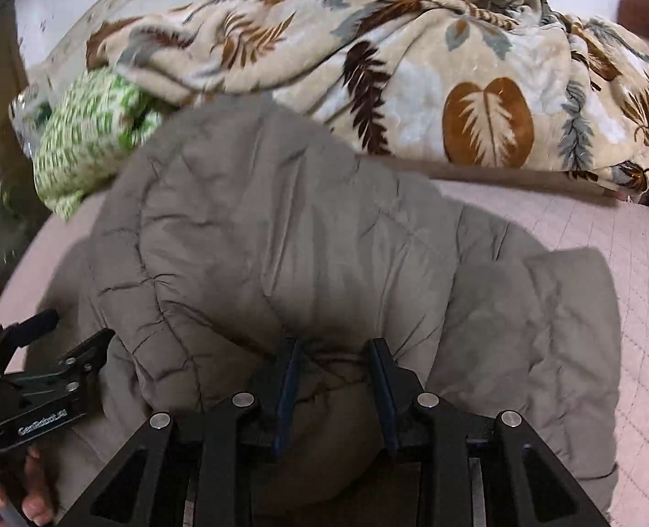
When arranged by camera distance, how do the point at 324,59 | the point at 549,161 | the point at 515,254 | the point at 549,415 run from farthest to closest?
the point at 324,59
the point at 549,161
the point at 515,254
the point at 549,415

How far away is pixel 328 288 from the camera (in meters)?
0.120

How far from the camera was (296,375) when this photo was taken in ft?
0.303

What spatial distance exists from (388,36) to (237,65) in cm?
19.2

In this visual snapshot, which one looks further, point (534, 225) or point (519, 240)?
point (534, 225)

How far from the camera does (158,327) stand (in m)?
0.107

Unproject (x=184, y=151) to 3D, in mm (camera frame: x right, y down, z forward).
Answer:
(-81, -65, 138)

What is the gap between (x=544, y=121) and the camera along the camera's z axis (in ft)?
0.673

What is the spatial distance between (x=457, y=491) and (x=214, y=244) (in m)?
0.127

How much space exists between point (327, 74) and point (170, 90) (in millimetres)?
209

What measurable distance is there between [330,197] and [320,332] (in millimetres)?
68

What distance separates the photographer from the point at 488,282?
5.45 inches

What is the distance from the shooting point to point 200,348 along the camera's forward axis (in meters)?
0.105

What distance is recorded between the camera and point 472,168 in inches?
11.36

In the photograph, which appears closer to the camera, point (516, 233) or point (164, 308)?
point (164, 308)

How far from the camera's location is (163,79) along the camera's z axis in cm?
27.4

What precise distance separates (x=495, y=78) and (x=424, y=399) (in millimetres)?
335

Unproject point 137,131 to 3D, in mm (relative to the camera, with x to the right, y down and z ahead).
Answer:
(-272, -194, 308)

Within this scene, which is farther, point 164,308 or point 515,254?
point 515,254

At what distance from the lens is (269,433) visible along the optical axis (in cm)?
6.3

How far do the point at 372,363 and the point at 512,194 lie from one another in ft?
1.023

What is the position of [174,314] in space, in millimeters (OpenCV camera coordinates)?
(-66, 22, 109)

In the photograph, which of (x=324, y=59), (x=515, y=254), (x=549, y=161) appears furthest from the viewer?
(x=324, y=59)
